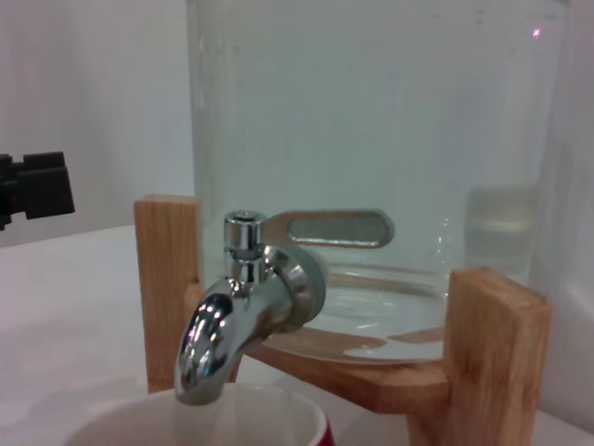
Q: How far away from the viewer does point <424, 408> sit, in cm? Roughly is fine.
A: Looks like 20 centimetres.
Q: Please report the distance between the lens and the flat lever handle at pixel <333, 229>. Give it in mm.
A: 161 millimetres, roughly.
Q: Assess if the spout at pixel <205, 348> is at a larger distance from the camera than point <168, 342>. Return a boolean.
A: False
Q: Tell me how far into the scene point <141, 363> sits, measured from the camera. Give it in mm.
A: Depth: 406 millimetres.
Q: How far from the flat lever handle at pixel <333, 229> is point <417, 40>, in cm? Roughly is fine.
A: Just about 7 centimetres.
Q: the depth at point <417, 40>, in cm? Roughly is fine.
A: It's roughly 19 centimetres from the lens.
